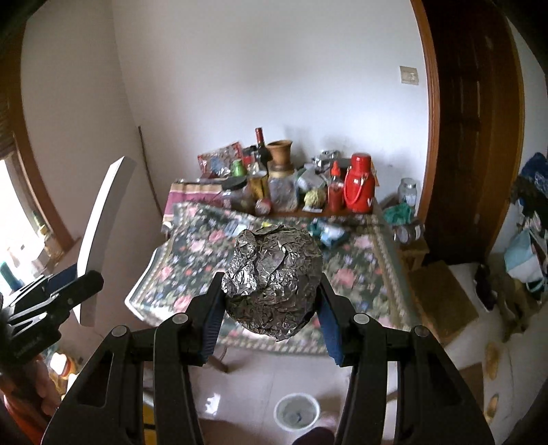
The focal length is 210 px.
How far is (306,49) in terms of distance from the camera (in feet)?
2.071

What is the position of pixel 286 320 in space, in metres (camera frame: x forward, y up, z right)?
(0.092, -0.044, 0.009)

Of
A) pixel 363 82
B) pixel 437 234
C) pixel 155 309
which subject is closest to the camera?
pixel 155 309

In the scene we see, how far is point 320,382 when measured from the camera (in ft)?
2.634

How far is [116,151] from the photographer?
85.3 centimetres

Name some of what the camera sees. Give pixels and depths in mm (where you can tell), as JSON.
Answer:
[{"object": "small white bin", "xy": [296, 411]}, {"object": "crumpled foil ball", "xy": [274, 277], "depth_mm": 91}, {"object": "table", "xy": [384, 260], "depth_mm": 480}]

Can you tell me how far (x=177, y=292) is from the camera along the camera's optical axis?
51.8 centimetres

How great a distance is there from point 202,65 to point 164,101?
0.934ft

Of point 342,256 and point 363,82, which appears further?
point 363,82

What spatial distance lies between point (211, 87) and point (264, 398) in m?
1.504

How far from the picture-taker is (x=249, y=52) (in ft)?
2.211

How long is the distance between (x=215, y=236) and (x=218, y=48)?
32.60 inches

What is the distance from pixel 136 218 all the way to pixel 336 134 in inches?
44.07

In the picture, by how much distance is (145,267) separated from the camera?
3.496 ft

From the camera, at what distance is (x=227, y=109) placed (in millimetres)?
853

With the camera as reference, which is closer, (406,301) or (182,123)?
(406,301)

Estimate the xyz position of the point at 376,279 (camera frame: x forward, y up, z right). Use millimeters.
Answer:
(439, -124, 254)

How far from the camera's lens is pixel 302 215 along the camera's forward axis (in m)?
0.721
